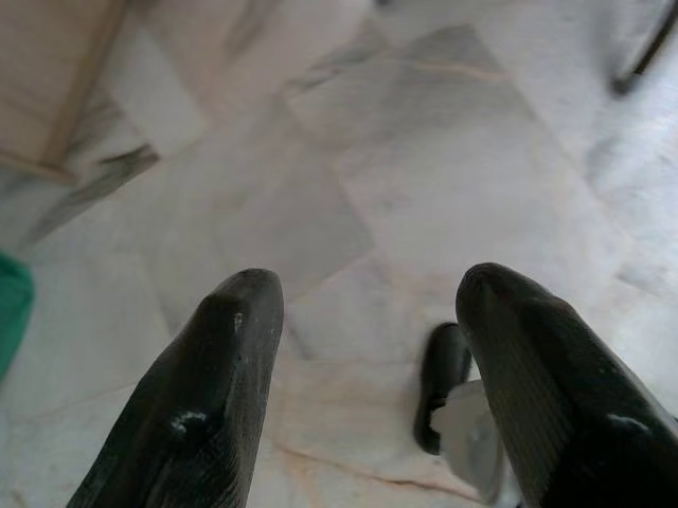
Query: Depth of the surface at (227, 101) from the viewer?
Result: 84.1 cm
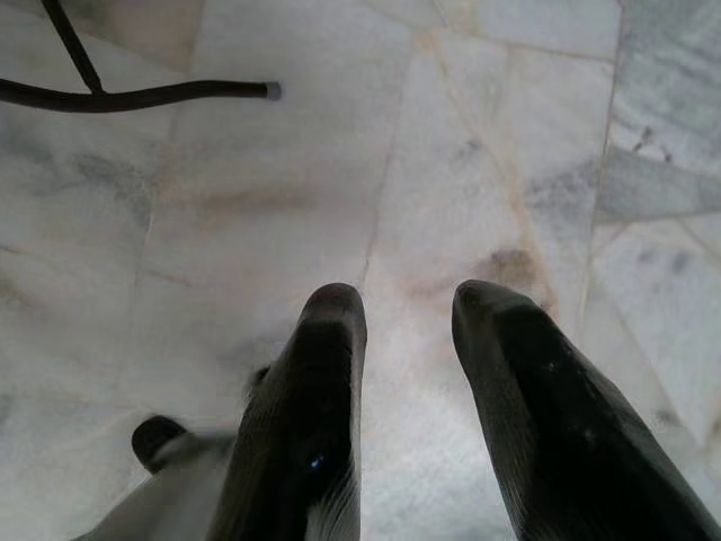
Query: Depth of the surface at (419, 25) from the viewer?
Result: 72.5 cm
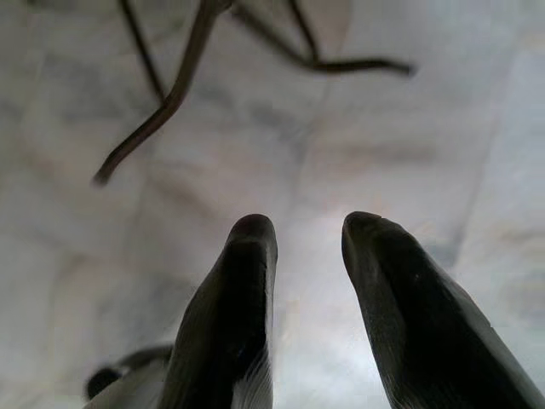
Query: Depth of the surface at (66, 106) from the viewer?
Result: 80.1 cm
